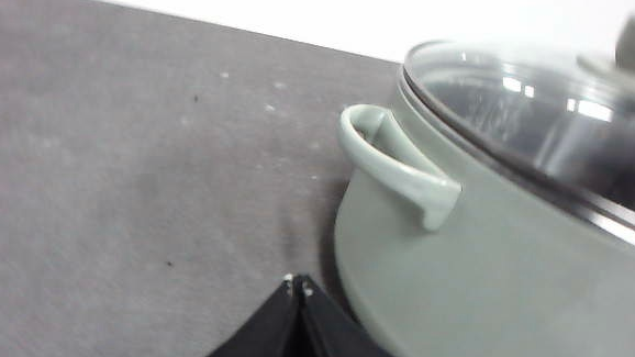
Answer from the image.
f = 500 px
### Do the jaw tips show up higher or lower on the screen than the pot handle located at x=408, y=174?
In the picture, the jaw tips appear lower than the pot handle located at x=408, y=174.

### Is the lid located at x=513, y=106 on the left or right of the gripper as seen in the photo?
The lid located at x=513, y=106? right.

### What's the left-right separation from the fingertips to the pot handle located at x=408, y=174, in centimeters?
Maybe 4.5 cm to the right.

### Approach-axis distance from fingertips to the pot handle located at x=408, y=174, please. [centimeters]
Approx. 7.9 cm.

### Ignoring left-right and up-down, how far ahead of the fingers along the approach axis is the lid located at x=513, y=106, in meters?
Around 0.236 m forward.

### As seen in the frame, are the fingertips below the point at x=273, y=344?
No.

